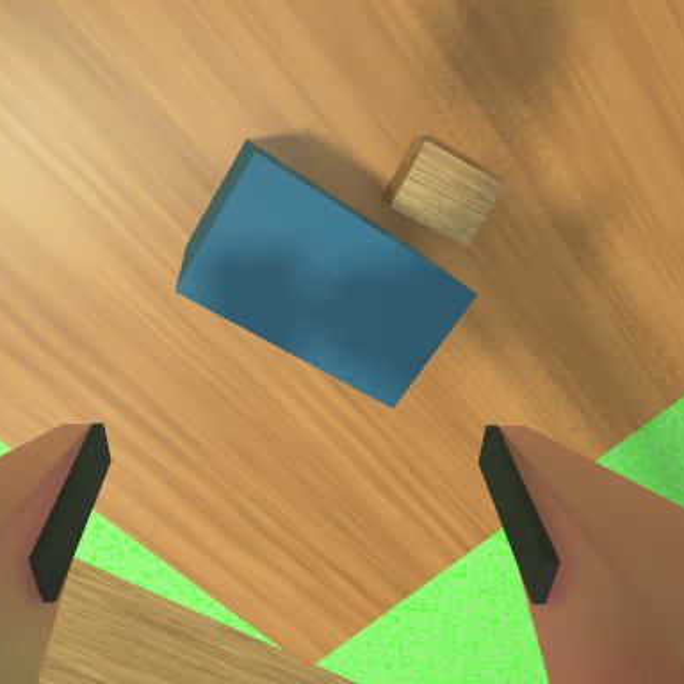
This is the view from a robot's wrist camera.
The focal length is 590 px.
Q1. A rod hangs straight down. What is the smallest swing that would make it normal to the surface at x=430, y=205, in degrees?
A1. 0 degrees

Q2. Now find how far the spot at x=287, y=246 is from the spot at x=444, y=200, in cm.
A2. 8.1 centimeters

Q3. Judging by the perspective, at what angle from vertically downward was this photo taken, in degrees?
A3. 25 degrees

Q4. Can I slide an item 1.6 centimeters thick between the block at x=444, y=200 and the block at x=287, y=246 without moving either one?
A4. No

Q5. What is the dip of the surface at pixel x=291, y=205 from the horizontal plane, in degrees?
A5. 0 degrees

